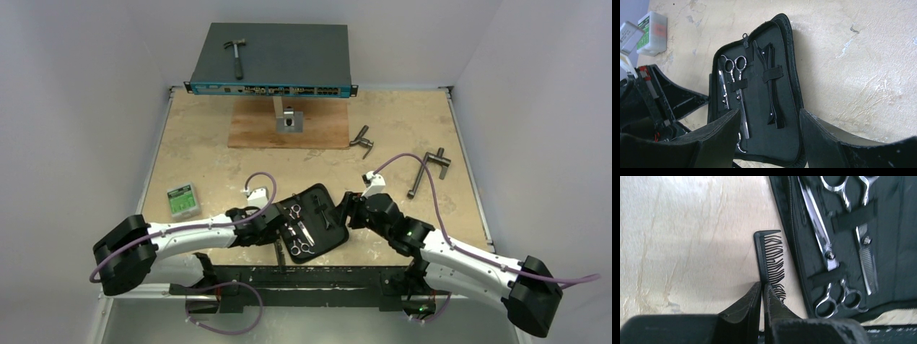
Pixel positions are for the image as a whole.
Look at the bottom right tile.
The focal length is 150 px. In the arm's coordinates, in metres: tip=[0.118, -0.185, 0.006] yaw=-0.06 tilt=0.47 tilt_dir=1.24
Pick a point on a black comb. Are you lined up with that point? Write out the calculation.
Black comb: pixel (767, 256)
Where the gripper would land: (762, 284)
Offset right in the image ≈ 0.004 m
Offset up in the image ≈ 0.030 m
Image right, in the arm's axes = (cos(yaw), sin(yaw)) = (cos(-0.06), sin(-0.06)) = (0.998, -0.060)
Image up, in the arm's axes = (-sin(yaw), cos(yaw)) = (0.060, 0.998)
Move = offset right × image right + offset up × image up = 0.004 × (0.998, -0.060) + 0.030 × (0.060, 0.998) = (0.006, 0.030) m
New position = tip + move = (0.118, -0.185) + (0.006, 0.030) = (0.124, -0.155) m
Length of the move = √(0.006² + 0.030²) = 0.031 m
Lined up (within 0.02 m)? 0.031 ≥ 0.02, so no
